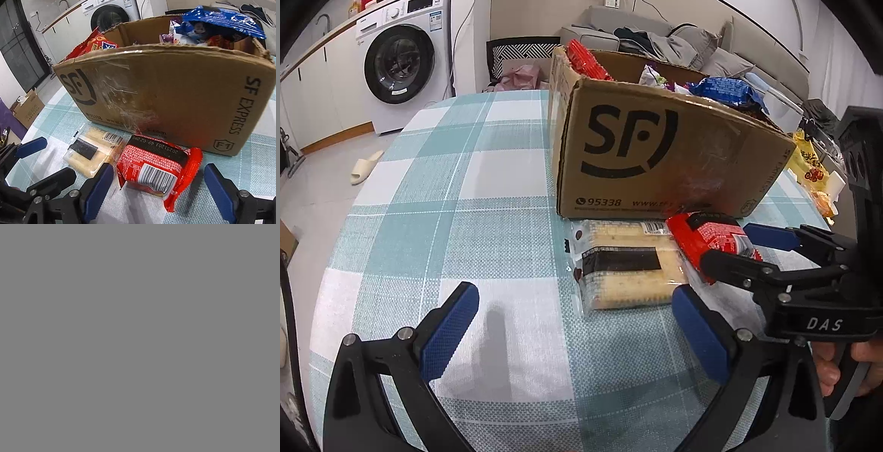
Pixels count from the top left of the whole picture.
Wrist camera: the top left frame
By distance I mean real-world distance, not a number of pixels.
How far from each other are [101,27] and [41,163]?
67.63 inches

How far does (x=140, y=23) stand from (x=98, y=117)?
0.564 ft

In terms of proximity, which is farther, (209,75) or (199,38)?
(199,38)

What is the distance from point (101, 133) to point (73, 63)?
0.090 metres

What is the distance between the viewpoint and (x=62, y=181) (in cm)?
11.8

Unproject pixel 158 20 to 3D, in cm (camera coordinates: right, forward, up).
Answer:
(2.6, 18.8, 15.0)

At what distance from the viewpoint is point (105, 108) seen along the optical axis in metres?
0.145

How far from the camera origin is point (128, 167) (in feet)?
0.357

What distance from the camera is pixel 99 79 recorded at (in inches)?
4.34

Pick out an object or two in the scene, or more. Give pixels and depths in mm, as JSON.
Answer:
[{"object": "red snack packet", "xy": [156, 167], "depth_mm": 101}, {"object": "cardboard box", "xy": [174, 91], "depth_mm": 83}]

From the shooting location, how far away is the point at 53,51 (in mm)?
2225

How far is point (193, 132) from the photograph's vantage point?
10.7 cm

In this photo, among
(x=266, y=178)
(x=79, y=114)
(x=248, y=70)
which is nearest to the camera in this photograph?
(x=248, y=70)

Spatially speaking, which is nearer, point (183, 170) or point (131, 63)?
point (131, 63)

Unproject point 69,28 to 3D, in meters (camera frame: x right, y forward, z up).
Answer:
(-1.105, 1.682, 1.325)

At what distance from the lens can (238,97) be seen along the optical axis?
6.2 cm

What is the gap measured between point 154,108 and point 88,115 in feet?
0.382

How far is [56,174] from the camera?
116mm
